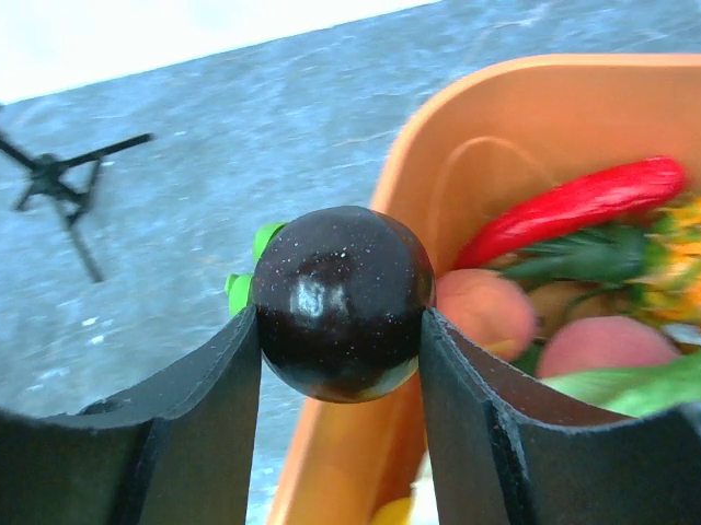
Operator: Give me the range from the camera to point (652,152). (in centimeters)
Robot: 26
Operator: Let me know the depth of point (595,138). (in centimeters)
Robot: 27
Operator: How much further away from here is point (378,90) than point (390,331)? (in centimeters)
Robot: 36
